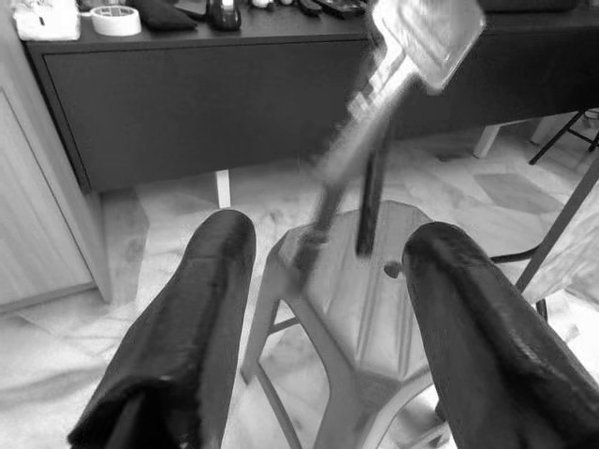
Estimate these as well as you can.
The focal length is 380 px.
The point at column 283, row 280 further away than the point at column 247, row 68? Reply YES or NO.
NO
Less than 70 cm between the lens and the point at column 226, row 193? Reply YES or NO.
NO
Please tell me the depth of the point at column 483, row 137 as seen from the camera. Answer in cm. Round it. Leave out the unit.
161
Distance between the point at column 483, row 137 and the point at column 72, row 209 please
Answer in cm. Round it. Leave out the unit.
155
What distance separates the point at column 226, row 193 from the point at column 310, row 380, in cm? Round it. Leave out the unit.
64
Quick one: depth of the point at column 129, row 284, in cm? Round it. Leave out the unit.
101
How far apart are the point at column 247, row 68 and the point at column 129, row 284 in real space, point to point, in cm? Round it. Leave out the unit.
64
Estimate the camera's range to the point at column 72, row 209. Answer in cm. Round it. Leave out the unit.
77
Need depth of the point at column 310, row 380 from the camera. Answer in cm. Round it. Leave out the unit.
85
